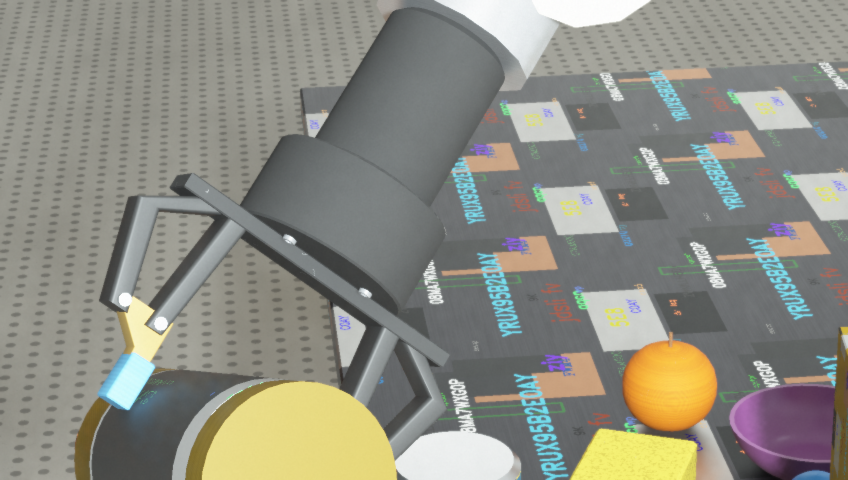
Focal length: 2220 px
| sensor-to-point (3, 293) distance | 11.4 ft. |
| camera-to-point (769, 462) distance | 4.5 ft. |
| greater camera distance (point (343, 153), point (299, 369)) | Point (299, 369). |
| point (802, 422) distance from viewpoint | 4.8 ft. |
